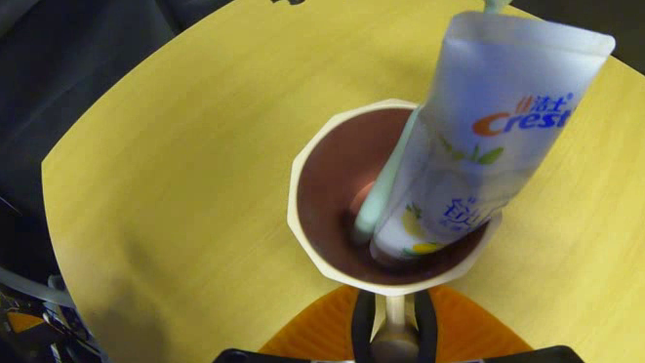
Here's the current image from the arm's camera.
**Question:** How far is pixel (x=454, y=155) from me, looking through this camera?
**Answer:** 6.7 cm

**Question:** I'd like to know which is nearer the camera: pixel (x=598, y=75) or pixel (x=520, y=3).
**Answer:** Pixel (x=598, y=75)

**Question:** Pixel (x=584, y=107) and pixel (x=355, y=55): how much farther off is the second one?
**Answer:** 11.4 cm

